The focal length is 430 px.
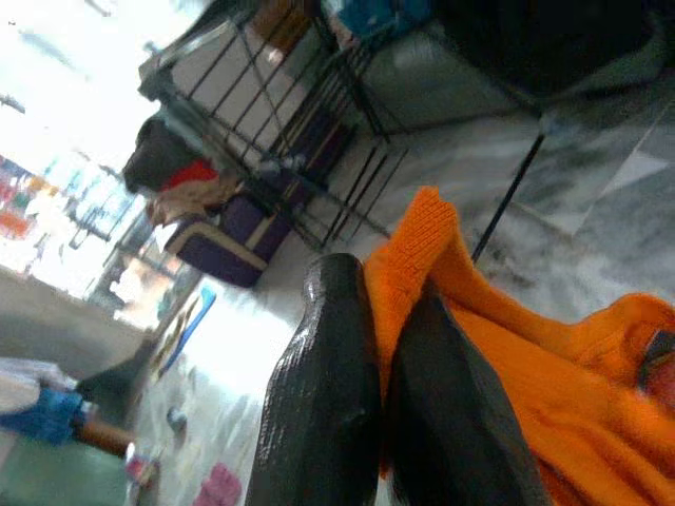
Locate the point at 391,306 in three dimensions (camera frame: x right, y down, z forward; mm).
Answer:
(8, 9, 69)

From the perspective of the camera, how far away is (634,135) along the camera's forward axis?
40.50 inches

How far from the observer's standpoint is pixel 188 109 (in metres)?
1.115

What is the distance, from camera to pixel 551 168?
1161mm

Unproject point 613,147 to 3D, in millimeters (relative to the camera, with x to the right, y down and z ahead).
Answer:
(680, -265, 1054)

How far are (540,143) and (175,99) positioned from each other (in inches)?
40.39

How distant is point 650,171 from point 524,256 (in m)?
0.327

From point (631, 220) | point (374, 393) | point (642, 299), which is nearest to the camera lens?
point (374, 393)

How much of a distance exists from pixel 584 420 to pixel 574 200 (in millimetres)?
1105

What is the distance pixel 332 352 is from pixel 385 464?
2.1cm

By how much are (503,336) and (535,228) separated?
1.090 metres

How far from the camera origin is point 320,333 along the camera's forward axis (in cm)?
6.2

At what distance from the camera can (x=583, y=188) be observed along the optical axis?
105.0 cm

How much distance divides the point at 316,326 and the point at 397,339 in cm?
1.3

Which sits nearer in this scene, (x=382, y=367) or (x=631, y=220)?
(x=382, y=367)

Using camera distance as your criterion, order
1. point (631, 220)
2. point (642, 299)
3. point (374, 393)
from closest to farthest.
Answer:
point (374, 393), point (642, 299), point (631, 220)

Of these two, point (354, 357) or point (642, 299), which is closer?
point (354, 357)

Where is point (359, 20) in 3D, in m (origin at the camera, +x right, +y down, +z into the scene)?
(0.059, -0.788, 1.429)

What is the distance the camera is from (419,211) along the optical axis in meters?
0.079

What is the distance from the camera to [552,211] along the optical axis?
1082 mm

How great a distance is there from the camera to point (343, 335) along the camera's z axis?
6.2 cm

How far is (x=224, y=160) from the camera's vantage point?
131.5cm

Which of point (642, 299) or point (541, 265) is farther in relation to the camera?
point (541, 265)
